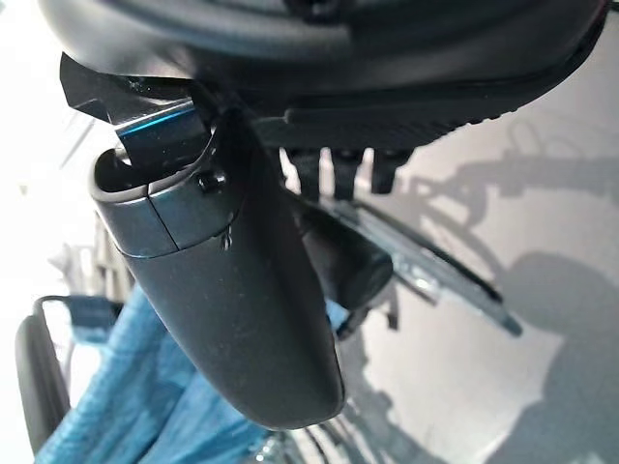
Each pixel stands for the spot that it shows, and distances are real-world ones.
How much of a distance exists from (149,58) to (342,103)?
3.8 cm

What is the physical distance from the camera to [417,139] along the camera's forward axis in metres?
0.080

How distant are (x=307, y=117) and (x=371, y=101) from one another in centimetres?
1.5

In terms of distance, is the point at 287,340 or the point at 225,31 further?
the point at 287,340

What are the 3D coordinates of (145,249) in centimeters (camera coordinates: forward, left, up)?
(6.4, 3.6, -0.2)

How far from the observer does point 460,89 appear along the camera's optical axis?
0.065m

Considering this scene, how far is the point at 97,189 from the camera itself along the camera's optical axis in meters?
0.060

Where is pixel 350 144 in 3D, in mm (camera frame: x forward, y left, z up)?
(82, -12, 27)

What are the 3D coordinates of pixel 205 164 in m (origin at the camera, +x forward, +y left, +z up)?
(0.056, 0.020, 0.015)

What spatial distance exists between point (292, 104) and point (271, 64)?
12 mm

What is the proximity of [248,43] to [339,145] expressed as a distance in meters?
0.039

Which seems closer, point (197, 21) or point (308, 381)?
point (197, 21)

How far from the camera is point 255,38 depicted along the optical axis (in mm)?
48

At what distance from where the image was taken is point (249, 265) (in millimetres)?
67

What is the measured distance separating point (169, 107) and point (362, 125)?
1.70 inches

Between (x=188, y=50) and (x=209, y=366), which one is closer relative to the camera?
(x=188, y=50)

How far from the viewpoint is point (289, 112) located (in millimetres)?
66

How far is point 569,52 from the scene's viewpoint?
58 millimetres

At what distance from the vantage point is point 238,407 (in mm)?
94

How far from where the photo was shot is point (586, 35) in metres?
0.056
